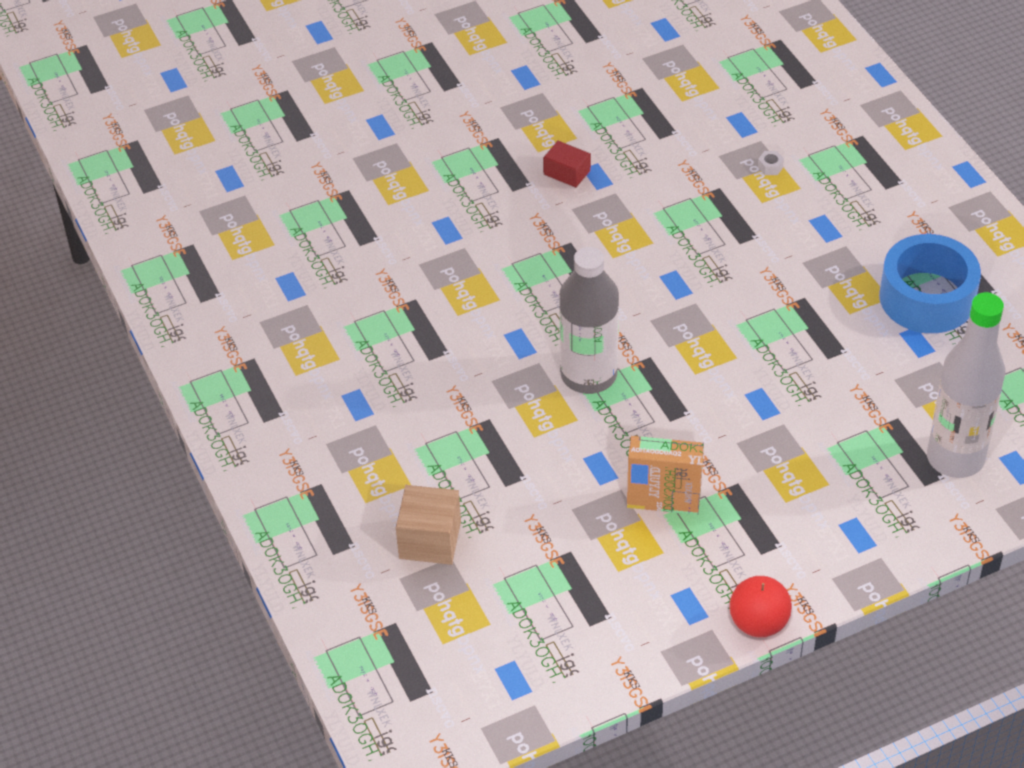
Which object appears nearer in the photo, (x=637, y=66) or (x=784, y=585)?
(x=784, y=585)

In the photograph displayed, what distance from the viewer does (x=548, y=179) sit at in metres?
2.518

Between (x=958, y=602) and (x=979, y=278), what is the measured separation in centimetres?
72.7

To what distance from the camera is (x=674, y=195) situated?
98.29 inches

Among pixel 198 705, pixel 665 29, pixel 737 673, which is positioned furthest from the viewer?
pixel 198 705

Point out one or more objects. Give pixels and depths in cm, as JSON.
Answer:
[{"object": "cube", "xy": [428, 524], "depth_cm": 213.6}, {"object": "bottle", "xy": [969, 393], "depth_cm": 212.3}]

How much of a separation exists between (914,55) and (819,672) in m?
1.238

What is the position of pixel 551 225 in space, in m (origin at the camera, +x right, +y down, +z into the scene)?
(0.045, -0.180, 2.471)

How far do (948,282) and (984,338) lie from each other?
32.5 cm

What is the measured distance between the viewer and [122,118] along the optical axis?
2.604m

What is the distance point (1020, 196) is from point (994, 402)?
53.26 inches

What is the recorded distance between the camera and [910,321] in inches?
92.35

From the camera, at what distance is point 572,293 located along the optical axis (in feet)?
7.259

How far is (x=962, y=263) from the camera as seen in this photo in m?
2.362

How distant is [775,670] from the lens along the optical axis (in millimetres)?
2868

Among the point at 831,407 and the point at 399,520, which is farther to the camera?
the point at 831,407

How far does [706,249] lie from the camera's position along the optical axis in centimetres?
244.0

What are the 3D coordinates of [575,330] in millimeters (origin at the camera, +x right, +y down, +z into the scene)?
(65, -55, 2237)
